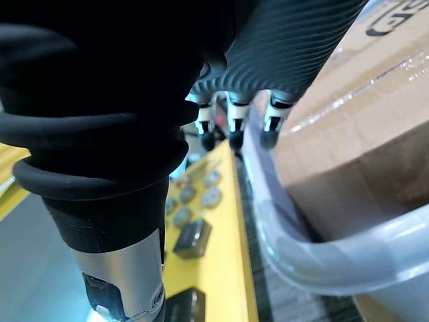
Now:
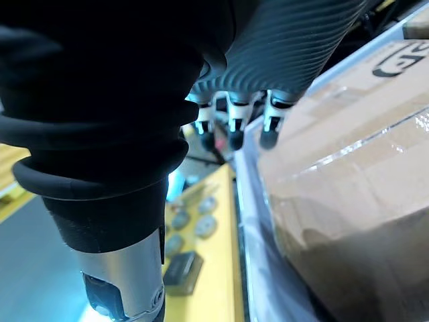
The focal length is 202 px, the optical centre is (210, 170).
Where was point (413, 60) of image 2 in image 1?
[403, 18]
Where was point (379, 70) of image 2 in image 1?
[372, 30]
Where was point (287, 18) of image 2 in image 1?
on the gripper
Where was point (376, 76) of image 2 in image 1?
[369, 35]
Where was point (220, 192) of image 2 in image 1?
[223, 167]
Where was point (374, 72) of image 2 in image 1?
[367, 32]
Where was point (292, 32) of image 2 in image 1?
on the gripper
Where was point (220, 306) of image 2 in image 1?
[230, 264]
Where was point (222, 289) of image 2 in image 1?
[230, 250]
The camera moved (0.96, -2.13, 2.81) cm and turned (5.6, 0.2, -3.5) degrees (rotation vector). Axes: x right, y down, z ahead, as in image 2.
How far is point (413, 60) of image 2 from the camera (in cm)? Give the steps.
Same point in image 1: (403, 18)
Lens distortion: too large to triangulate
Depth by eye ≈ 25.5 cm
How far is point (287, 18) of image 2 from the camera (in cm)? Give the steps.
Same point in image 1: it moves with the camera, so can't triangulate
Depth by eye ≈ 6.4 cm
